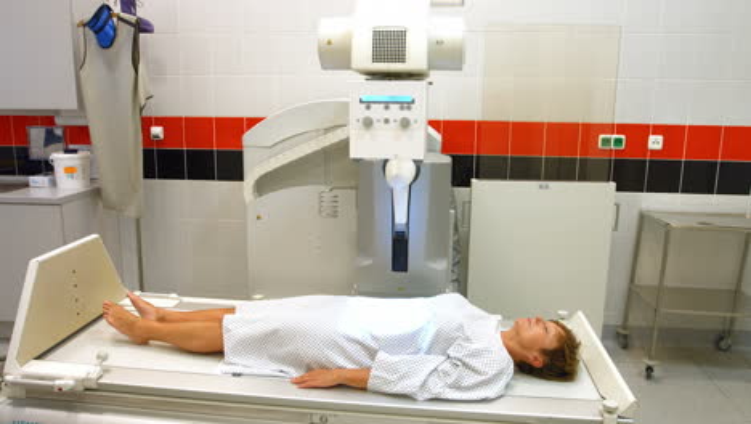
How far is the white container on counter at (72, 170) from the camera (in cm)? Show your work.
Opposite edges: (49, 159), (90, 159)
True span ≈ 22.1 cm
Apparent span = 90 − 49 = 41 px
Focal length ≈ 550 px
Depth = focal length × true span ÷ apparent span = 550 × 22.1 ÷ 41 = 296.5 cm
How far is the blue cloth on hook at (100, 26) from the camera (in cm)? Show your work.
Opposite edges: (94, 12), (114, 41)
True span ≈ 17.6 cm
Apparent span = √((114 − 94)² + (41 − 12)²) = 35 px
Depth = focal length × true span ÷ apparent span = 550 × 17.6 ÷ 35 = 276.6 cm
